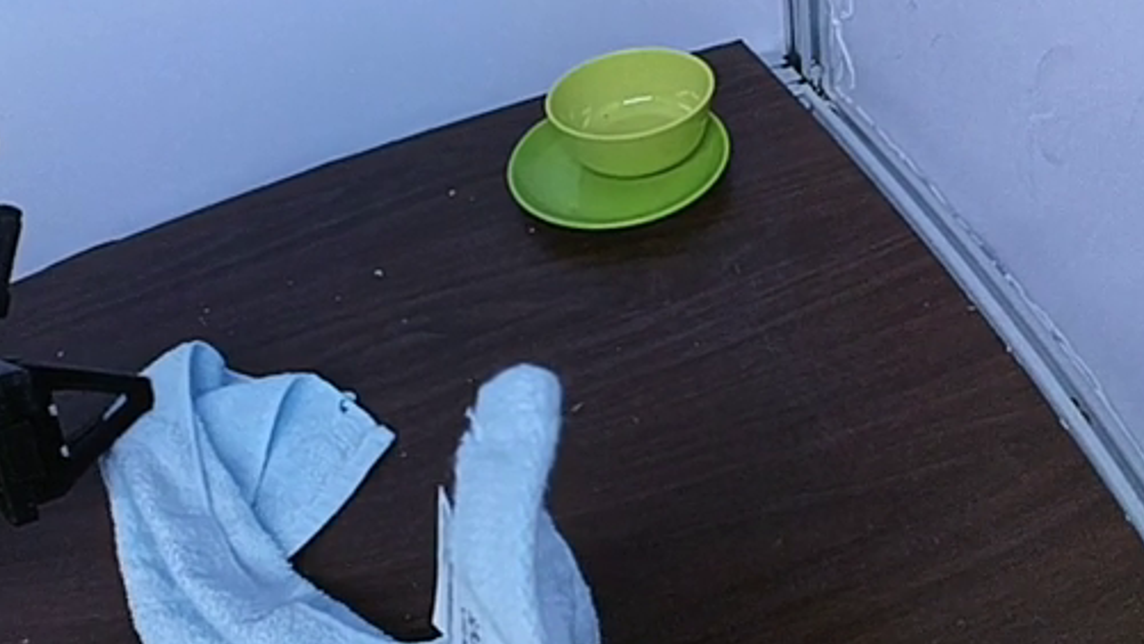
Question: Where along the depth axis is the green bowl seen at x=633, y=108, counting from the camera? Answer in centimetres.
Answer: 54.8 cm

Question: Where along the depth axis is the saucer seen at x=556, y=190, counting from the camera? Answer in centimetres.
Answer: 52.2 cm

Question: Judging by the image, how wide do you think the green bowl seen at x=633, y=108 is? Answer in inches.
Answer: 4.3 in

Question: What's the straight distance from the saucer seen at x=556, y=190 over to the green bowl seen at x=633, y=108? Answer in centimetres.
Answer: 8.8 cm

